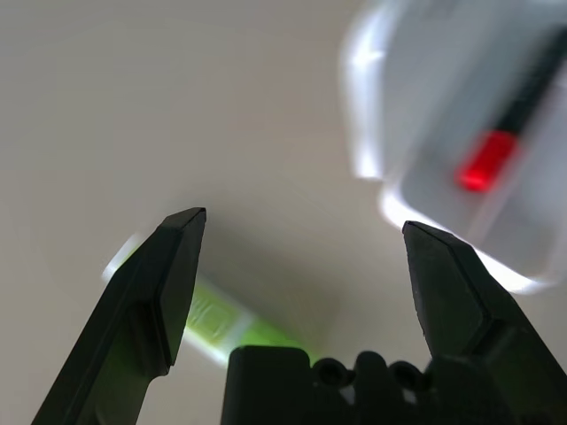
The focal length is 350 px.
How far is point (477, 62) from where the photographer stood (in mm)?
204

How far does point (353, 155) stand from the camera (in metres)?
0.195

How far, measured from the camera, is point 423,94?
194mm

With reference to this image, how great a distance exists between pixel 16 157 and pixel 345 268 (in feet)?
0.727

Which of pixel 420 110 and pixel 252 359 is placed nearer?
pixel 252 359

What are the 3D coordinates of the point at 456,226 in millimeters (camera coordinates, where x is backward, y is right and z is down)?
(-174, 89, 6)

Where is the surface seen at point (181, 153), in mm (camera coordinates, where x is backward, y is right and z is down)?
(-211, -61, -37)

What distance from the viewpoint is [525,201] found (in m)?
0.176

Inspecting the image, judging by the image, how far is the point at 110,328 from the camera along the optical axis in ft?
0.226

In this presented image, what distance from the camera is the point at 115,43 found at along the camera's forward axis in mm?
253

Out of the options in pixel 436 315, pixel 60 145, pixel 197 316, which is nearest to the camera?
pixel 436 315

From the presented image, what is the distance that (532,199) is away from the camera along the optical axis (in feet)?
0.576

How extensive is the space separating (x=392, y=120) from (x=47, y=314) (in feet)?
0.703

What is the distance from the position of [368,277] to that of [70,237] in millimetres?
168

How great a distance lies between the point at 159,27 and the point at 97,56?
1.96 inches

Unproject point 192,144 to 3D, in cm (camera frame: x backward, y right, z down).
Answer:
(-21.3, -5.4, -4.3)

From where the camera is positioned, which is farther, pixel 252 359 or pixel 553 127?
pixel 553 127

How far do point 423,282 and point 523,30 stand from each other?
192mm

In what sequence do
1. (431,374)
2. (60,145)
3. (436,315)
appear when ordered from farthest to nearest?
1. (60,145)
2. (436,315)
3. (431,374)

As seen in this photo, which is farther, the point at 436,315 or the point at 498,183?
the point at 498,183

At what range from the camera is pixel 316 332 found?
0.539 feet

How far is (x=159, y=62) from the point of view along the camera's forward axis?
24.1cm

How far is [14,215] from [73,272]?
0.059m
